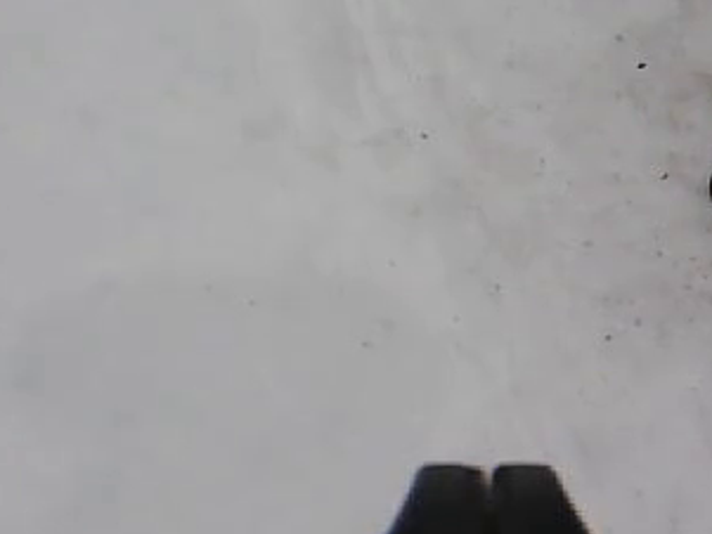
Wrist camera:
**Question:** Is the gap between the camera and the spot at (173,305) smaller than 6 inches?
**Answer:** Nope

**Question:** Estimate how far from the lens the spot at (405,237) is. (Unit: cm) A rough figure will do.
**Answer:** 26 centimetres

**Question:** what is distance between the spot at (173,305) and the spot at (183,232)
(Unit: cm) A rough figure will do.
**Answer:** 2 centimetres

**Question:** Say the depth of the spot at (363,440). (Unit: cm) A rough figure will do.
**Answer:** 23 centimetres

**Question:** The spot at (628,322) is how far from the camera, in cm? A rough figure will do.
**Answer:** 25 centimetres

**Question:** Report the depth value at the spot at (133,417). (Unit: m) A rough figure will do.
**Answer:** 0.23 metres

